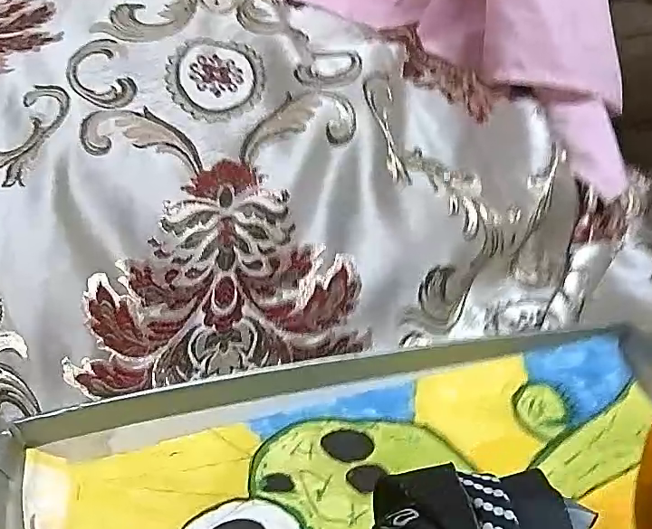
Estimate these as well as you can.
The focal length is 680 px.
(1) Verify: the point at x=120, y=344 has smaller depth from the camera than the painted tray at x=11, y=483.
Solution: No.
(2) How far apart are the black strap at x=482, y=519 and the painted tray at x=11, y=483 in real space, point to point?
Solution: 21.8 cm.
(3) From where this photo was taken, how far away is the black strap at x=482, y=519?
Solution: 12.9 cm.
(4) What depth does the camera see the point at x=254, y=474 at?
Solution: 29.4 cm.
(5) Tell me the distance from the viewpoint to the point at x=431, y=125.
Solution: 43.9 cm.
